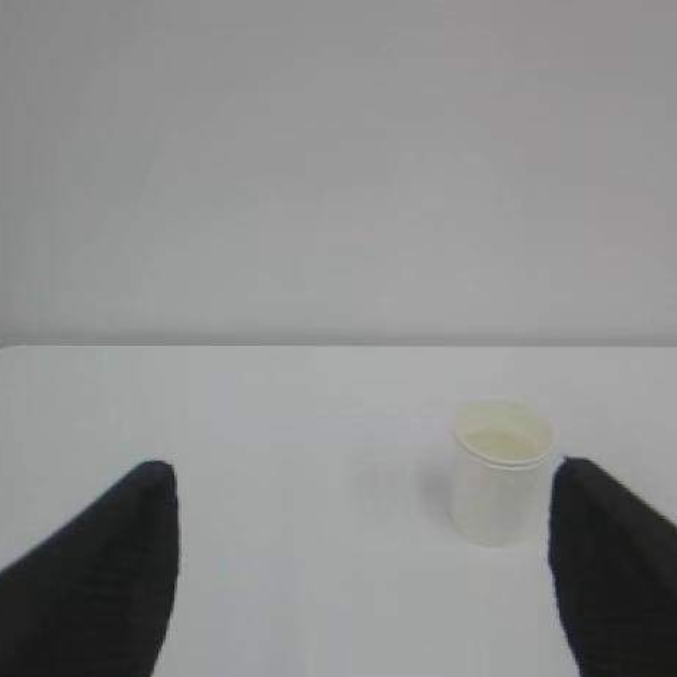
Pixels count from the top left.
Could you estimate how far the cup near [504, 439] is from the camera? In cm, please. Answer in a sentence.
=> The range from the camera to the cup near [504, 439] is 52.5cm.
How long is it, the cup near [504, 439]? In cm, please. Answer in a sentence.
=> In the real world, the longest dimension of the cup near [504, 439] is about 10.4cm.
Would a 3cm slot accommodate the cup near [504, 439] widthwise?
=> No.
